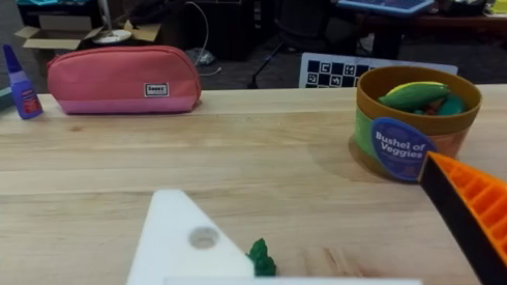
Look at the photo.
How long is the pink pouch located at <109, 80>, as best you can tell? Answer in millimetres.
I'd say 240 mm.
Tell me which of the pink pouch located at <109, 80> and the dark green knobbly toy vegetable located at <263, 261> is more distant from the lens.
The more distant is the pink pouch.
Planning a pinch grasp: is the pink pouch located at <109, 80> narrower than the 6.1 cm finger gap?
No
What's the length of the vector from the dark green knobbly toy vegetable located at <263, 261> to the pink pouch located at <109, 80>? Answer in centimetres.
Estimated: 39.1 cm.
